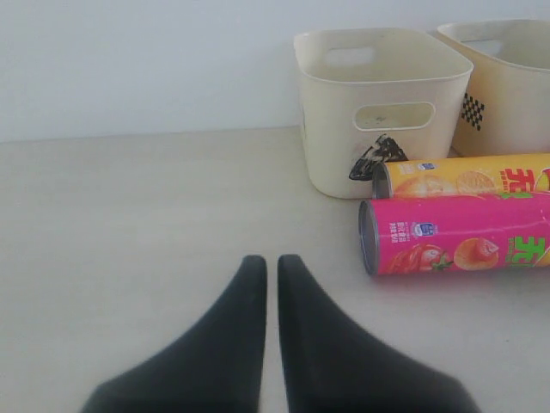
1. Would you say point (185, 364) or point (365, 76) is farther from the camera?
point (365, 76)
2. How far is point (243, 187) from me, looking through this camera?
0.530 metres
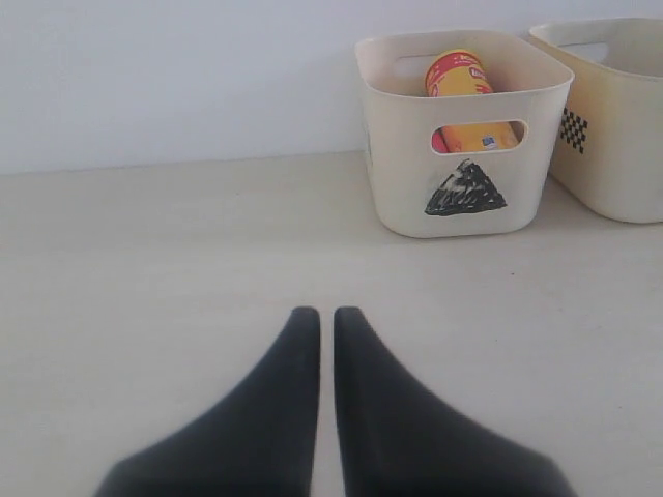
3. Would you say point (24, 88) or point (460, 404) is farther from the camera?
point (24, 88)
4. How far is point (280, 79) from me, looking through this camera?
0.630 metres
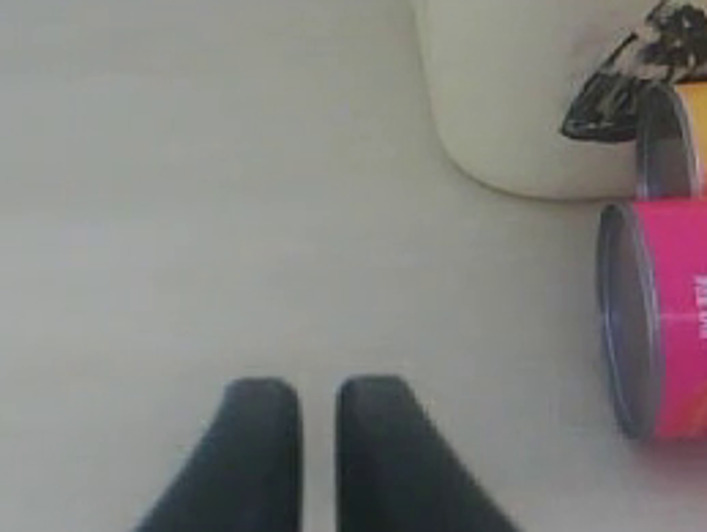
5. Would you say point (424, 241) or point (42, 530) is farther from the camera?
point (424, 241)
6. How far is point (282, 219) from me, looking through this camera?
0.492 metres
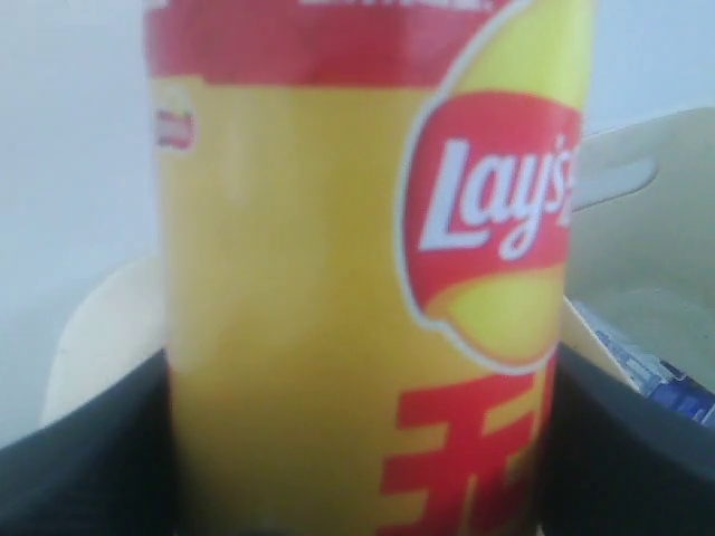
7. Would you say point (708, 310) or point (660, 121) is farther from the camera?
point (708, 310)
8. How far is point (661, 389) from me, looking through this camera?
0.259 metres
